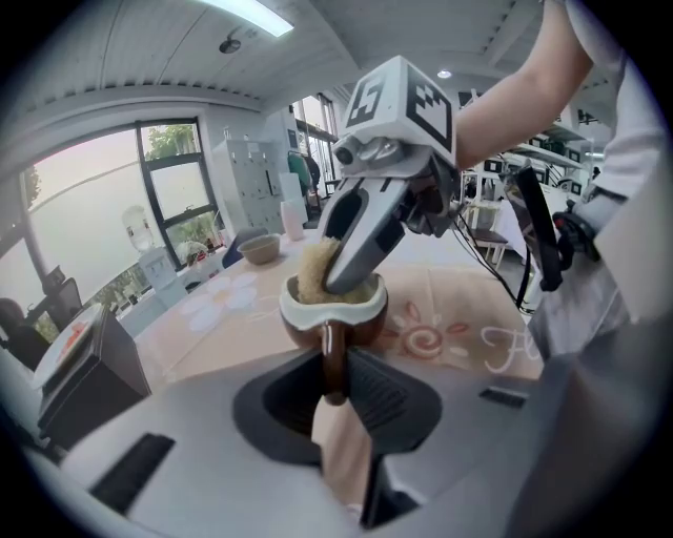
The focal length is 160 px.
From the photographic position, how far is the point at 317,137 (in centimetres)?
366.0

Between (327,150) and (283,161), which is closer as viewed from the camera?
(283,161)

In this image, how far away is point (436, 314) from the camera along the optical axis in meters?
0.168

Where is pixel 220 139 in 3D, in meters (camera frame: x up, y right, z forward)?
(1.972, -1.727, 1.698)

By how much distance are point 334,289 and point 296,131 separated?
4.342m

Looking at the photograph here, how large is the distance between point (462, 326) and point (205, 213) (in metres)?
3.046

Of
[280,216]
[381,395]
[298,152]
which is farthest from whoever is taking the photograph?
[298,152]

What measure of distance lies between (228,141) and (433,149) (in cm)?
257.9

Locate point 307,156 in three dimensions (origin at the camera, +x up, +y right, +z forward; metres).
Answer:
(2.563, -0.593, 3.148)

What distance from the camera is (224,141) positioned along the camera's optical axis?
4.892 feet

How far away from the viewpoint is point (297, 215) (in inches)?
18.88

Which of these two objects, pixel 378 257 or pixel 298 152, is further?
pixel 298 152

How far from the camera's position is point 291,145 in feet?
9.522

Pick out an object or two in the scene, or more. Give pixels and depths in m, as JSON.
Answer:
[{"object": "cup", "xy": [333, 308], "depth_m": 0.112}]

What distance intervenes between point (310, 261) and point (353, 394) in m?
0.103

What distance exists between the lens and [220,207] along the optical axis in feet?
6.956

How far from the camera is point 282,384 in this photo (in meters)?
0.063

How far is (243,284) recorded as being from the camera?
301mm
